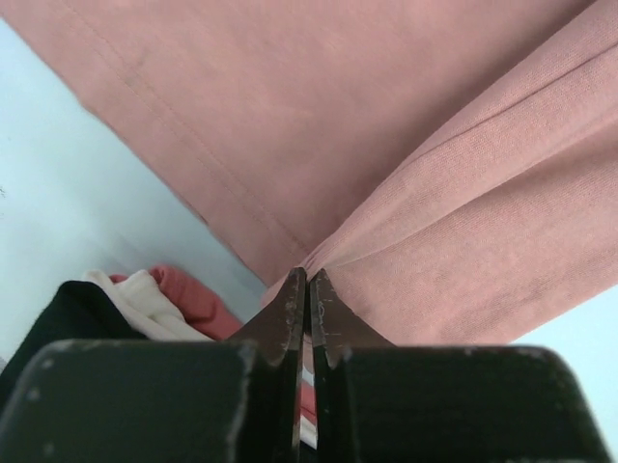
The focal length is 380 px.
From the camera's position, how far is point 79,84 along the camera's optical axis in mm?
169

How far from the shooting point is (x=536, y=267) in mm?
153

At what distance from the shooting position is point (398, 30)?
13.9 cm

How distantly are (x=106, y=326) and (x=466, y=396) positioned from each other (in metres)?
0.155

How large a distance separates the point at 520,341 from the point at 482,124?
10.1 centimetres

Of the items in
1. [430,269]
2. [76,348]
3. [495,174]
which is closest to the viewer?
[76,348]

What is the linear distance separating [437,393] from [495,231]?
135 mm

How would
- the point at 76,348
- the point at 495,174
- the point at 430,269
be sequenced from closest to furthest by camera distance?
1. the point at 76,348
2. the point at 495,174
3. the point at 430,269

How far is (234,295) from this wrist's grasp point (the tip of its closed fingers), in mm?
59

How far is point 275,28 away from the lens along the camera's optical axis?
14.6 cm

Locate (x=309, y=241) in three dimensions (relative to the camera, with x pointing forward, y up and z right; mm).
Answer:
(174, -3, -1)

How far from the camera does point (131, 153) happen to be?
0.577 feet

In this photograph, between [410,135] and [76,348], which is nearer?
[76,348]

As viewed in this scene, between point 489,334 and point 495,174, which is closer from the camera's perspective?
point 495,174

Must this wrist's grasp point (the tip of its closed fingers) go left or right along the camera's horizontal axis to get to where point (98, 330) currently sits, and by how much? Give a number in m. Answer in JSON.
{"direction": "left", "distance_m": 0.084}

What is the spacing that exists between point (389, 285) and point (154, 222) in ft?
0.385

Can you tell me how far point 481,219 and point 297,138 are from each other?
82 millimetres

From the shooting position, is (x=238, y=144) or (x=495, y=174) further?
(x=238, y=144)

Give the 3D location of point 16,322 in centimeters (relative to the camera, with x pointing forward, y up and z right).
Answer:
(23.0, -5.4, -18.2)

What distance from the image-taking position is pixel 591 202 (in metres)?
0.141

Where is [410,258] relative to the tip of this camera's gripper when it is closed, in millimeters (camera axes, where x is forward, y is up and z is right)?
(10, 8, 44)

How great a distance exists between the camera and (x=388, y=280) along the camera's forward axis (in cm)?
16.4

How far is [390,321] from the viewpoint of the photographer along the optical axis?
170 millimetres

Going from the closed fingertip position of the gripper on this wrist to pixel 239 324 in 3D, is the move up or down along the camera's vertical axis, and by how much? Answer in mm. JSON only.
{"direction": "down", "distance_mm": 29}

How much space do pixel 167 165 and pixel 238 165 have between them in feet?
0.114

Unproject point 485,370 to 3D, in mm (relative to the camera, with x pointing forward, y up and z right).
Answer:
(33, -12, 15)

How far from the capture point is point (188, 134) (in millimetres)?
167
